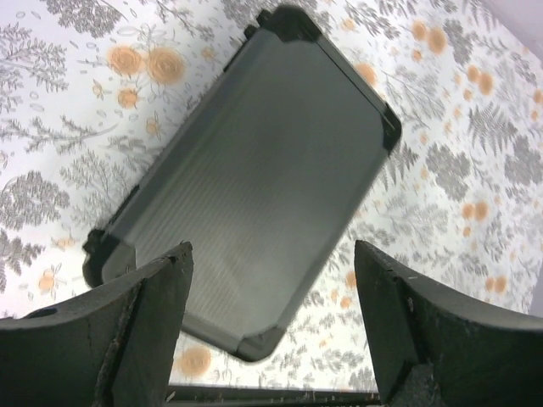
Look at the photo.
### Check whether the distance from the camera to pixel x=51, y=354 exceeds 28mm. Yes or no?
yes

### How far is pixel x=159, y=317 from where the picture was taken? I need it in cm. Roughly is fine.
11cm

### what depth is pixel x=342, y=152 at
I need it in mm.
365mm

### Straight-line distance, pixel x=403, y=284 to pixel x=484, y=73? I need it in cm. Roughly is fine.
67cm

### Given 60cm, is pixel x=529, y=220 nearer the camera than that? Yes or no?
no

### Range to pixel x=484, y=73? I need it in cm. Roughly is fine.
61cm

